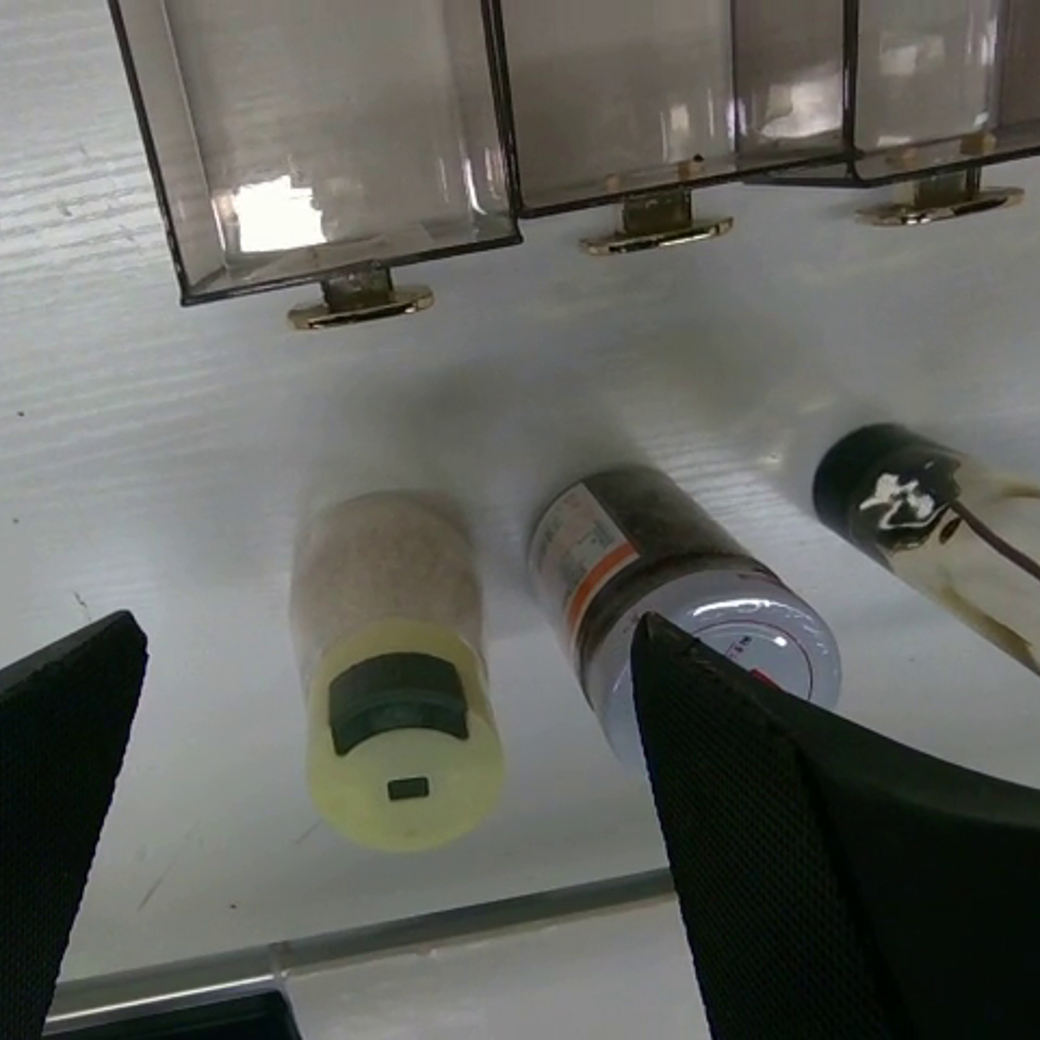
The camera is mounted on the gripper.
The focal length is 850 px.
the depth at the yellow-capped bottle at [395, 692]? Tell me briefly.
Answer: Roughly 0.193m.
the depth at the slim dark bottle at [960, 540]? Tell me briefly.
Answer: Roughly 0.232m.
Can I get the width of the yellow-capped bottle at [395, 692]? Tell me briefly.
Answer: Something like 0.045m.
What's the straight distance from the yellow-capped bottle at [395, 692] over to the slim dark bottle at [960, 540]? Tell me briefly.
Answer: approx 0.163m
